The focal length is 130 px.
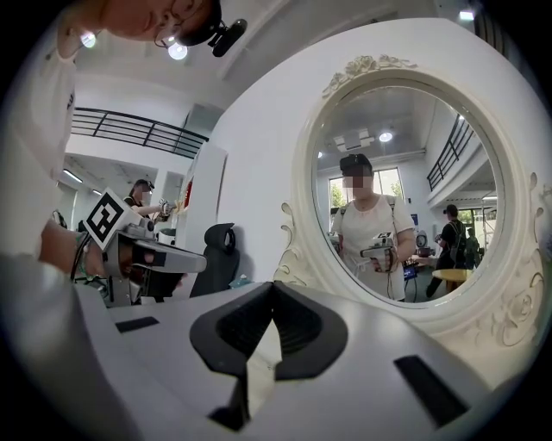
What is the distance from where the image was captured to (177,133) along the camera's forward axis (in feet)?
8.734

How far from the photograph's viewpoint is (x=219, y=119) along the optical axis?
8.351ft

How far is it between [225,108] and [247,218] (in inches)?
198.07

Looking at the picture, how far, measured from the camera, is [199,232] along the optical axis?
0.989 metres

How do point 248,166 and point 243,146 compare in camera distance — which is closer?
point 248,166

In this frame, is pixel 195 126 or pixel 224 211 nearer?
pixel 224 211

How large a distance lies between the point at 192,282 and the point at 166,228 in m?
1.735

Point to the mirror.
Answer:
(406, 199)

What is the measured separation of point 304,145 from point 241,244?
596mm

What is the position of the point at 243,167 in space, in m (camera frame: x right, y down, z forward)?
(-0.232, -0.350, 0.858)

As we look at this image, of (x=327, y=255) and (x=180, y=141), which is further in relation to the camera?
(x=180, y=141)

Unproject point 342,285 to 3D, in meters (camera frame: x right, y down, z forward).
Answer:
(0.129, 0.133, 0.220)

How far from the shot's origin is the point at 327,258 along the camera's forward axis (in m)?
0.257

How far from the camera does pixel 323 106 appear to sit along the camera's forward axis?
0.308 meters

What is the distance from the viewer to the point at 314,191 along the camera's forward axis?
331 mm

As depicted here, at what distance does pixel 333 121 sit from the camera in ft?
1.059

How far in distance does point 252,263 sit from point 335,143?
23.82 inches

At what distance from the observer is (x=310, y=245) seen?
0.942 ft
